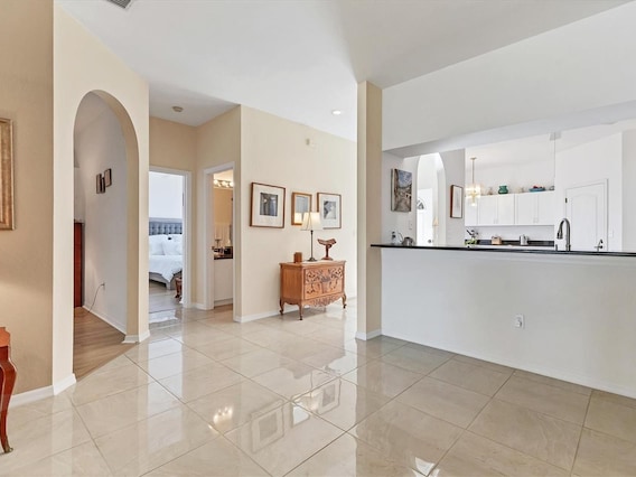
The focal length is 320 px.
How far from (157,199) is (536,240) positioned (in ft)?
31.7

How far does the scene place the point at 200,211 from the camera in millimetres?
5140

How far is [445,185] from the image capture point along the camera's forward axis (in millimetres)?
4994

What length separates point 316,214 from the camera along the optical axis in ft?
15.6

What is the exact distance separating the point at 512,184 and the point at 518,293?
5.85 meters

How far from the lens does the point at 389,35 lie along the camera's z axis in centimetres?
271

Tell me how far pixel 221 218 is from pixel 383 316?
4158 millimetres

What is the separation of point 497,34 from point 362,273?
8.48 ft

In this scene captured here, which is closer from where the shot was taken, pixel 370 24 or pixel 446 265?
pixel 370 24

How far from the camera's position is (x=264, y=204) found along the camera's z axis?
4.59m

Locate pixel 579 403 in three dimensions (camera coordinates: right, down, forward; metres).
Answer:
(1.83, 1.15, 2.15)

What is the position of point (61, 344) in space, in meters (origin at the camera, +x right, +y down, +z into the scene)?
(-1.94, 0.80, 2.50)

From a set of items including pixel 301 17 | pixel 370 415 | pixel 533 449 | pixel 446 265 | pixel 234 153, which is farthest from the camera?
pixel 234 153

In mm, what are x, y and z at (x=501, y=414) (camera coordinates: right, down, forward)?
(1199, 1153, 2033)

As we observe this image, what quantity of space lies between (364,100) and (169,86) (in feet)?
7.47

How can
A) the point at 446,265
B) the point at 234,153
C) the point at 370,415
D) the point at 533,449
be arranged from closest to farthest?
1. the point at 533,449
2. the point at 370,415
3. the point at 446,265
4. the point at 234,153

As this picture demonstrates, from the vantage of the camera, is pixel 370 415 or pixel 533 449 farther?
pixel 370 415

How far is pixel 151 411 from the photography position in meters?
2.17

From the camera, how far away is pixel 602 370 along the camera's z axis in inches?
92.7

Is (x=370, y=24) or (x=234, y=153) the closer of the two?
(x=370, y=24)

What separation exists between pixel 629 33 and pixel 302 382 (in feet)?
11.7

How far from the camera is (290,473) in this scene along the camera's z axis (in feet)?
5.15

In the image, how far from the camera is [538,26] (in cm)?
249
